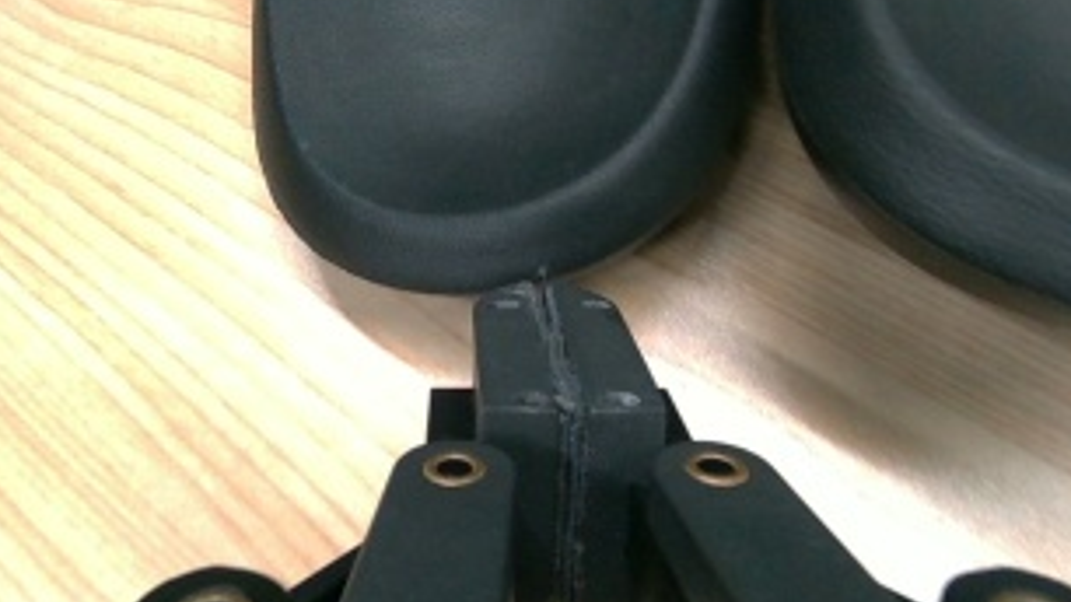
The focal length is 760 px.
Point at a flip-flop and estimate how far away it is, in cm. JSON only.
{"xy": [509, 29], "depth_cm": 13.2}
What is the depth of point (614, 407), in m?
0.077
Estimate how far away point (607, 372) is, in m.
0.082
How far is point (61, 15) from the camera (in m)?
0.187
